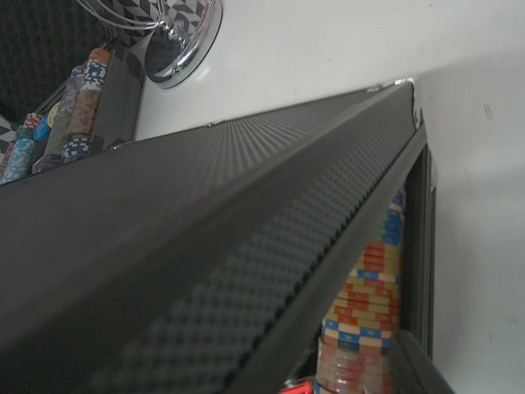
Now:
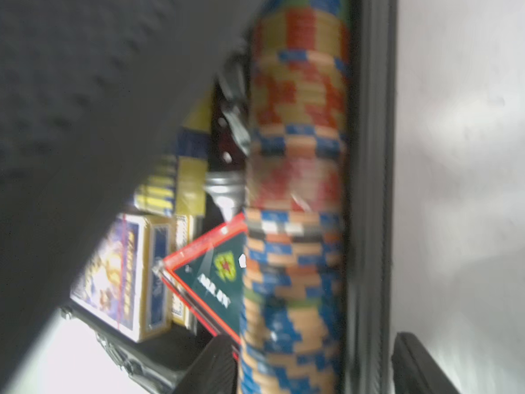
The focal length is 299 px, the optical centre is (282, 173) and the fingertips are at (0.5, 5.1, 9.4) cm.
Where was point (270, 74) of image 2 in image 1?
[350, 284]
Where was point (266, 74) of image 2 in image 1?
[347, 284]
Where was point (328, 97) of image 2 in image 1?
[390, 307]
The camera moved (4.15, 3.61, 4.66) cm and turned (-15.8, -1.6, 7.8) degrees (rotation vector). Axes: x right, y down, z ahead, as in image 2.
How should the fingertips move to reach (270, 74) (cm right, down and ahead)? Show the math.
Match in image 1: (350, 284)
Lens distortion: small, but non-square pixels can throw off triangulation
Estimated depth ≈ 9.7 cm
Right of the camera ≈ -0.4 cm
Down from the camera ≈ -3.0 cm
Offset = (right, down, depth) - fingertips = (-0.4, -3.0, 9.7) - (0.5, 5.1, 9.4) = (-0.9, -8.1, 0.3) cm
Between the fingers? no
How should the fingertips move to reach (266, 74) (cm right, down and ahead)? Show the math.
Match in image 1: (347, 284)
Lens distortion: small, but non-square pixels can throw off triangulation
Estimated depth ≈ 9.7 cm
Right of the camera ≈ -0.5 cm
Down from the camera ≈ -3.0 cm
Offset = (right, down, depth) - fingertips = (-0.5, -3.0, 9.7) - (0.5, 5.1, 9.4) = (-1.0, -8.1, 0.3) cm
Between the fingers? no
